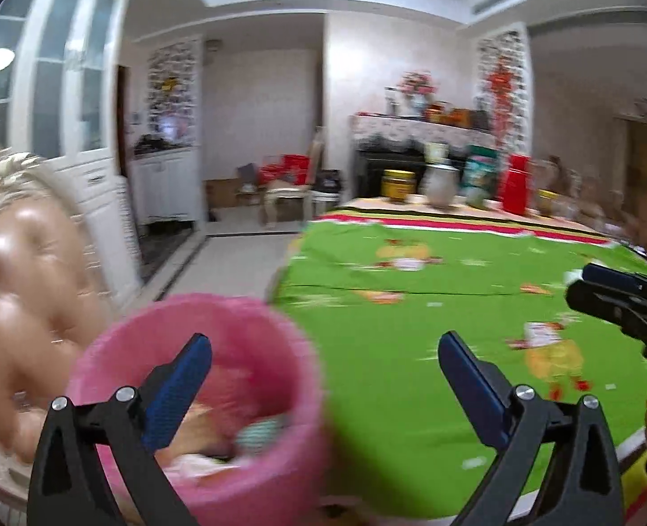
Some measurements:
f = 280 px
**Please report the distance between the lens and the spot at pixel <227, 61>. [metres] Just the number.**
3.09

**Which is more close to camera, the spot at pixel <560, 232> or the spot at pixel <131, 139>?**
spot at pixel <560, 232>

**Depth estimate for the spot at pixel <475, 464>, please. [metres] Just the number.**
0.15

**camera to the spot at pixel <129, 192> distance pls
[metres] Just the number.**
2.63

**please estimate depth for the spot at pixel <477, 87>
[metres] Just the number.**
2.39

